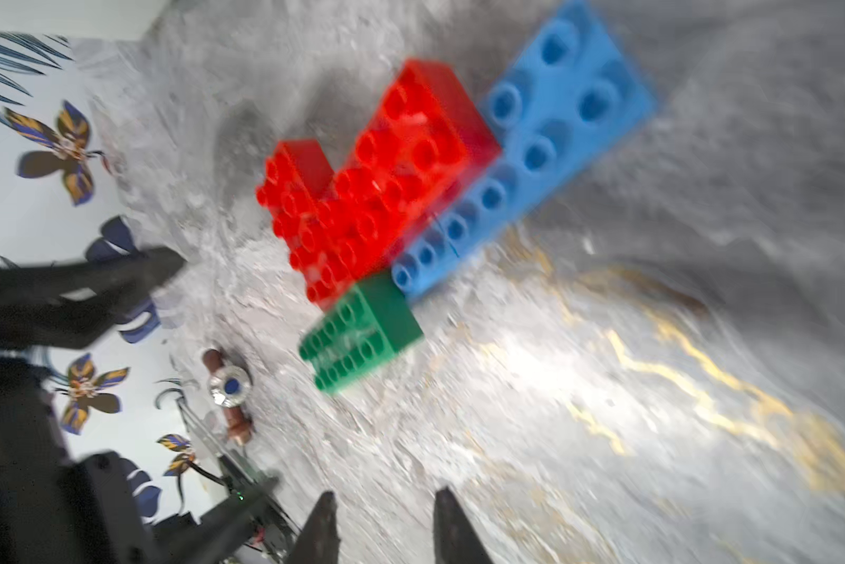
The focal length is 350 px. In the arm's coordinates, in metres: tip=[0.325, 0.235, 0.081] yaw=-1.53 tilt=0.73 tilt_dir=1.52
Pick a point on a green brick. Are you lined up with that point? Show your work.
Green brick: pixel (368, 326)
Going straight down, the gripper lands at: (515, 383)
Gap right in the image ≈ -0.047 m
Gap up in the image ≈ 0.023 m
Image right, in the arm's axes = (cos(yaw), sin(yaw)) = (cos(-1.53), sin(-1.53)) = (0.041, -0.999)
Image up, in the arm's axes = (-sin(yaw), cos(yaw)) = (0.999, 0.041)
Move = gap right × image right + gap up × image up = -0.047 × (0.041, -0.999) + 0.023 × (0.999, 0.041) = (0.021, 0.048) m
Target = tip + move = (0.325, 0.235) + (0.021, 0.048) = (0.346, 0.283) m
Length of the move = √(0.021² + 0.048²) = 0.052 m
Lined up (within 0.02 m)? 0.052 ≥ 0.02, so no
